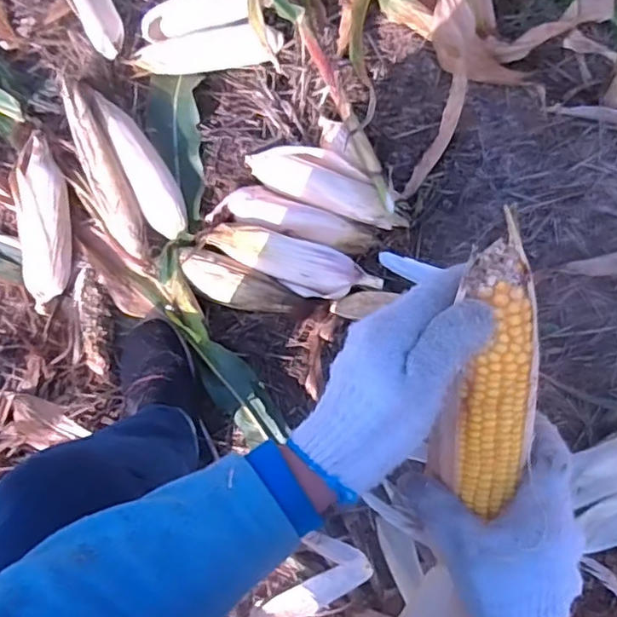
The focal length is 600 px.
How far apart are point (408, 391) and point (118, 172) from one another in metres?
0.685

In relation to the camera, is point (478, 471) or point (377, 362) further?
point (478, 471)

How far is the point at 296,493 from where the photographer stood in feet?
1.040

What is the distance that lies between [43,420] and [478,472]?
2.098ft

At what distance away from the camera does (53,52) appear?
1.019 m

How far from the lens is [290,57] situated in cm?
102.4

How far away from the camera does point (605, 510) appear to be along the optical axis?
71.5 cm

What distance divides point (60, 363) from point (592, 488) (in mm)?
741

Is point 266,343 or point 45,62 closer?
point 266,343

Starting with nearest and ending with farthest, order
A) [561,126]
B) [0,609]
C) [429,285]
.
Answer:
[0,609]
[429,285]
[561,126]

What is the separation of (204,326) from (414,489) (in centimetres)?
53.2

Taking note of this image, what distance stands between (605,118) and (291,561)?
83.9cm

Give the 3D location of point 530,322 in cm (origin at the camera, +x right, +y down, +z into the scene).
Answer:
(12.2, 0.8, 32.5)

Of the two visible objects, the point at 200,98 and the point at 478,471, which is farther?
the point at 200,98

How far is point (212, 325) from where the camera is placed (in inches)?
34.48

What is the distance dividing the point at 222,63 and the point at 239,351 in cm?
49.3

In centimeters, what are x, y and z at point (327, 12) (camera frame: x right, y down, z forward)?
(3.4, -50.5, 104.8)

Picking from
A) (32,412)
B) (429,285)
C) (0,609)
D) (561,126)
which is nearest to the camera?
(0,609)

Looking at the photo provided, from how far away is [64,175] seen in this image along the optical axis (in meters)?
0.906

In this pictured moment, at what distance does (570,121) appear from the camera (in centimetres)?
97.5

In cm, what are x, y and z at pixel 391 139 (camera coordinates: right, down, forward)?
(13.3, -26.8, 96.4)

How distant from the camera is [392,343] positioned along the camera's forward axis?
1.050ft

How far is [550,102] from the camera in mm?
986
